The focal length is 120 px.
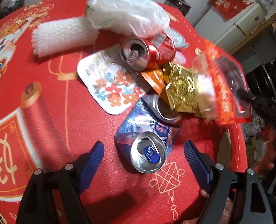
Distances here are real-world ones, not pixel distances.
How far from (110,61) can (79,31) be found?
7.9 cm

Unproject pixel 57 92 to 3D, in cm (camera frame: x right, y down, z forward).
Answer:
(-12.5, -3.0, 15.6)

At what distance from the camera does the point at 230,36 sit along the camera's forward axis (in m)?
0.95

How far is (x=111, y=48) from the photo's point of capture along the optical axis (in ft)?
0.65

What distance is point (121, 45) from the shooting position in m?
0.17

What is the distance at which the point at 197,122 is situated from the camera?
218 mm

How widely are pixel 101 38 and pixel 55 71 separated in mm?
118

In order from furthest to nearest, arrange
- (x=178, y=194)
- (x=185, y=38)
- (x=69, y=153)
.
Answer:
(x=185, y=38) → (x=178, y=194) → (x=69, y=153)

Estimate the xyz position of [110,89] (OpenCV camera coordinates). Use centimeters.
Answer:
(-4.3, -3.5, 18.3)

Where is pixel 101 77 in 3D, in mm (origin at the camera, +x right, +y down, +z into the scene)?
(-59, -55, 183)

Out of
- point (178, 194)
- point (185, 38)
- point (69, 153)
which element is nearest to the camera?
point (69, 153)

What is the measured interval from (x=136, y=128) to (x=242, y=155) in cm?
33.5

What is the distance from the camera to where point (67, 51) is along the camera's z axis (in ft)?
0.60

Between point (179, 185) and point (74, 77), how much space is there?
24.9 centimetres

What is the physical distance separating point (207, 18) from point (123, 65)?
1.76 m

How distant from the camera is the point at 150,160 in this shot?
0.14m

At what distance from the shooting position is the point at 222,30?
3.144 feet

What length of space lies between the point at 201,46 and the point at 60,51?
1.380 ft

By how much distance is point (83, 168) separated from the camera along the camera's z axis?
0.241 ft

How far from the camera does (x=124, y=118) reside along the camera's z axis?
7.03 inches

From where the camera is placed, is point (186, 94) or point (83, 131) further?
point (186, 94)

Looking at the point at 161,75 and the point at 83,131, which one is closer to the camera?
the point at 83,131
